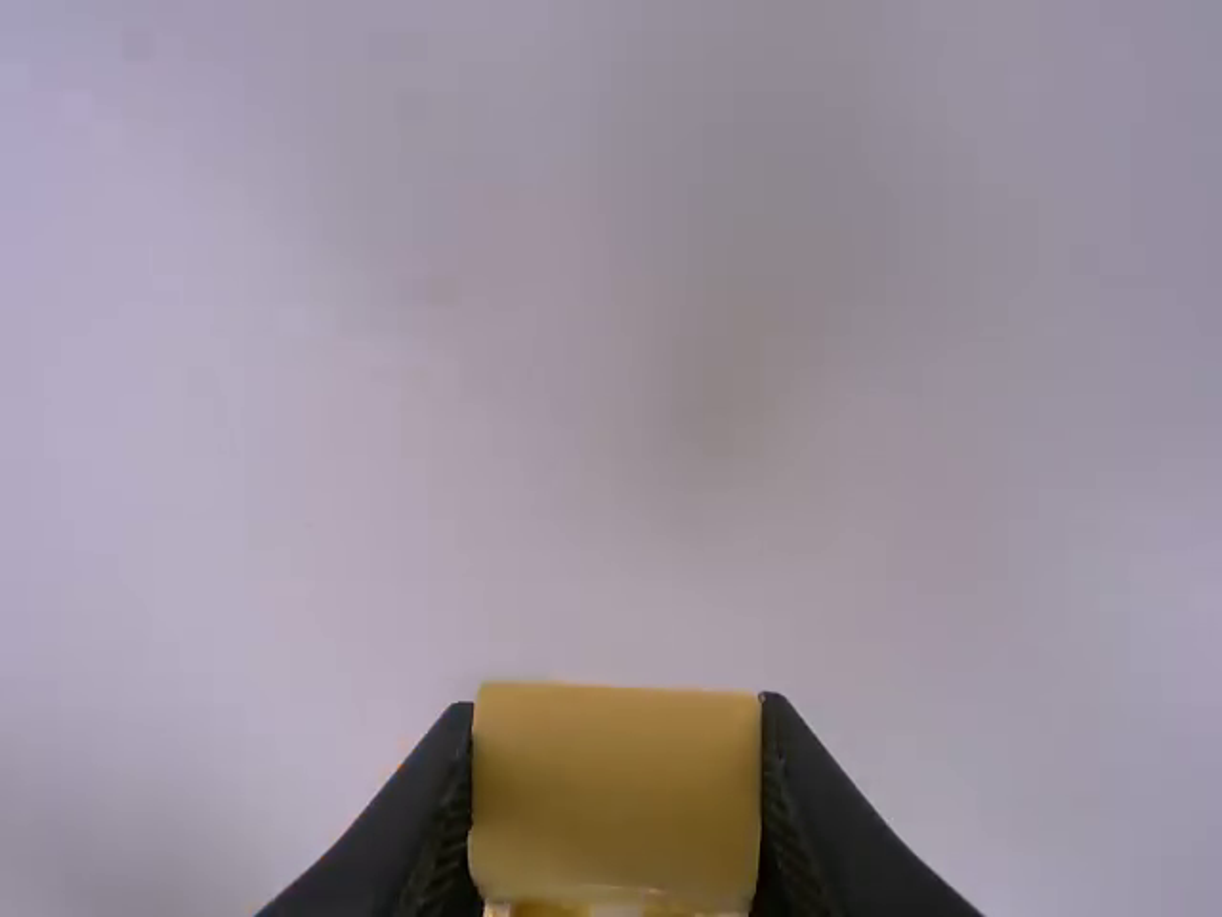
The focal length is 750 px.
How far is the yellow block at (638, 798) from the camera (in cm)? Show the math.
True size ≈ 3.0 cm
Opposite edges: (474, 791), (757, 804)
Size in the image = sqrt((757 - 474)^2 + (804 - 791)^2) = 283 px
Distance = focal length * true size / size in the image = 750 * 3.0 / 283 = 8.0 cm
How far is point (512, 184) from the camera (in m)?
0.156
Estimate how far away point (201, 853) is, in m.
0.301
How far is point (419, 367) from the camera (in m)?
0.181
